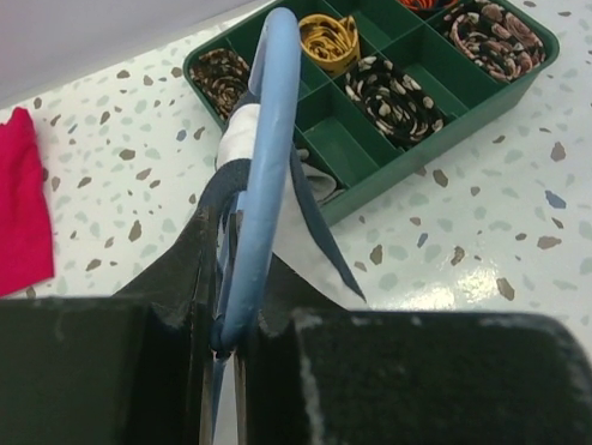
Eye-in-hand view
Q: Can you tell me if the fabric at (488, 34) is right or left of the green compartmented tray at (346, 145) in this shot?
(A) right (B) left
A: A
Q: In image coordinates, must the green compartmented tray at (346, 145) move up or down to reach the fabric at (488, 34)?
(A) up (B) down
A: A
